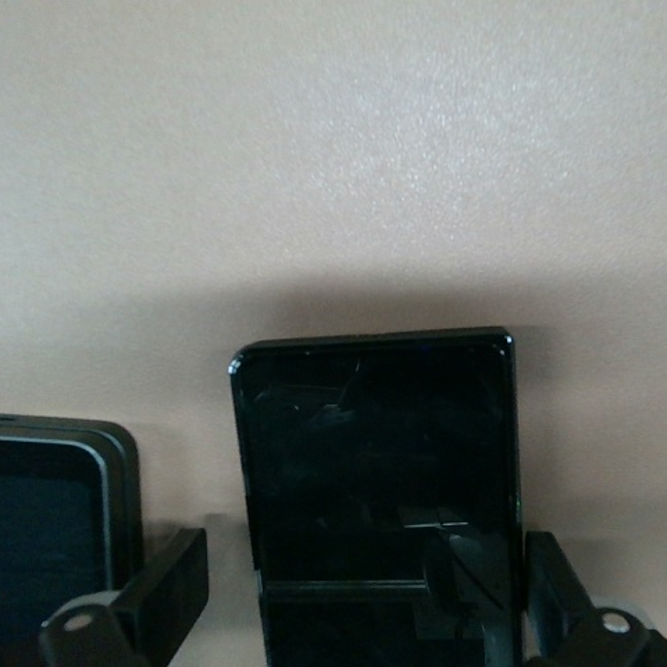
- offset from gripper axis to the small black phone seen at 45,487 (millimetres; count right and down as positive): (-82, -26)
